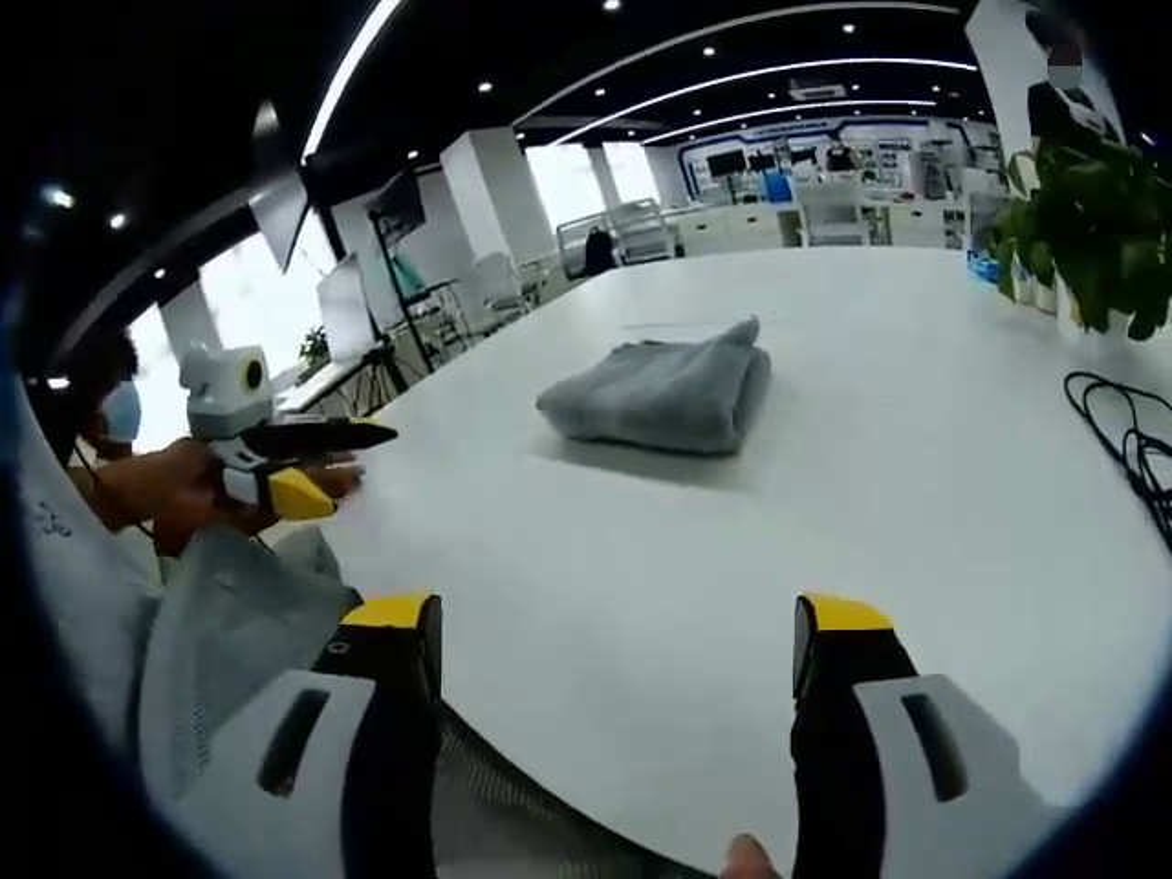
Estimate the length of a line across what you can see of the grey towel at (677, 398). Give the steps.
Real span: about 21.5 cm
Edges: (552, 426), (765, 380)
Span in the image = sqrt((765 - 552)^2 + (426 - 380)^2) = 218 px
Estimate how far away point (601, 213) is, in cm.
291.8
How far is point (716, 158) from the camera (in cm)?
469.6
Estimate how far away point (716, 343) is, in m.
0.345
